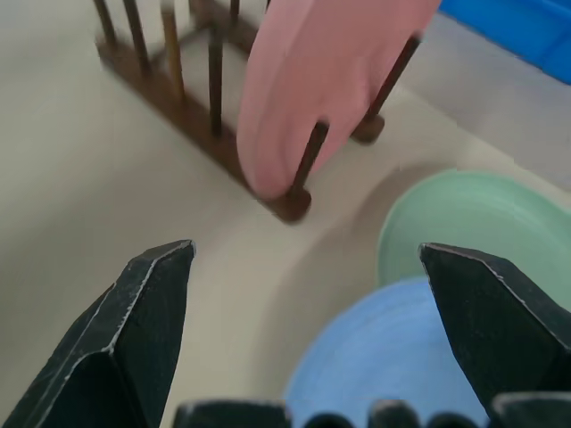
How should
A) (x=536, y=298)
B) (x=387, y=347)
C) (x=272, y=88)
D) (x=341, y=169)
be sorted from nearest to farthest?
(x=536, y=298)
(x=272, y=88)
(x=387, y=347)
(x=341, y=169)

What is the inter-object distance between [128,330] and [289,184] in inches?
7.36

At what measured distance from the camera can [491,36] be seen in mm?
388

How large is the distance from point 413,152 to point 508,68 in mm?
192

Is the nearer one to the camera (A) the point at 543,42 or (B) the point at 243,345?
(B) the point at 243,345

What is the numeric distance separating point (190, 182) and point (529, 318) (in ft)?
0.759

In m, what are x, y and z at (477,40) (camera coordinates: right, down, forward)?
(0.223, -0.196, 0.393)

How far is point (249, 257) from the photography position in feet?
0.805

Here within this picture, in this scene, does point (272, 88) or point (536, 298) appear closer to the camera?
point (536, 298)

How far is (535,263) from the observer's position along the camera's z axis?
11.02 inches

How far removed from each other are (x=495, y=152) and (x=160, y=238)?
0.305 m

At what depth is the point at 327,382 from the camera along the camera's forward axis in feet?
0.627

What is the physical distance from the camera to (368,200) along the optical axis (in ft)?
0.914

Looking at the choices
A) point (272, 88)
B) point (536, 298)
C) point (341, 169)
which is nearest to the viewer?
point (536, 298)

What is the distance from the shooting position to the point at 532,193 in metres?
0.286

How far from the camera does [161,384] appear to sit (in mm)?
71

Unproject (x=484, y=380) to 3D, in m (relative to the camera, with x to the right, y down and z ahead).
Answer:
(0.044, 0.036, 0.074)

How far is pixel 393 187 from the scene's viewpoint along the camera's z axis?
28.7 cm

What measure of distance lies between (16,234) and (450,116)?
365 mm

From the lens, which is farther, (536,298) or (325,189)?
(325,189)

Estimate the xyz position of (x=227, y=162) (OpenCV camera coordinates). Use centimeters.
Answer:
(-3.8, -3.8, 25.9)

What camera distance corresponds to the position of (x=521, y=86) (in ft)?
1.235

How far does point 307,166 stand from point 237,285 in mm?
91
